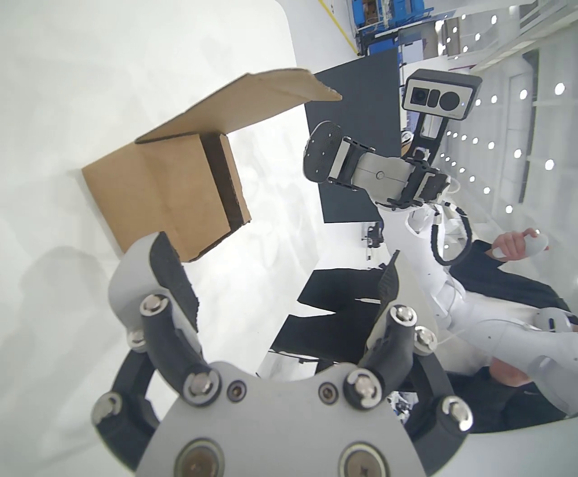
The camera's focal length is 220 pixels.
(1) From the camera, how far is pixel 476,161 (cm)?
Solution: I'd say 562.5 centimetres.
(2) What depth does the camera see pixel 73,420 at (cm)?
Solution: I'd say 14.5 centimetres.
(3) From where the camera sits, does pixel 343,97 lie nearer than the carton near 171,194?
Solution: no
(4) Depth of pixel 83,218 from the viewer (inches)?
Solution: 6.3 inches or so.
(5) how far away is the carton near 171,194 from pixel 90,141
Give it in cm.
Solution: That's roughly 9.8 centimetres.
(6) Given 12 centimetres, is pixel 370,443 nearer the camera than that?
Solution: yes
